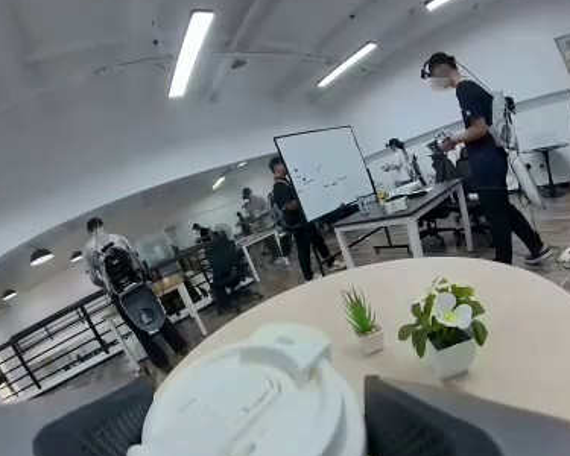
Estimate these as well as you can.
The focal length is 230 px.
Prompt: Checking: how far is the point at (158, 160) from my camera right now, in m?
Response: approx. 3.067 m

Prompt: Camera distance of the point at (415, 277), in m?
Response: approx. 0.630 m

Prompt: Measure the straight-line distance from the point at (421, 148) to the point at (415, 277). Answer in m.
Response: approx. 4.490 m

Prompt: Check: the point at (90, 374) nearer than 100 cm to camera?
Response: no

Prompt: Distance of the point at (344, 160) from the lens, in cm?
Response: approx. 257.1 cm

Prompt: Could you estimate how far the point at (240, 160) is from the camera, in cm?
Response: approx. 377.4 cm

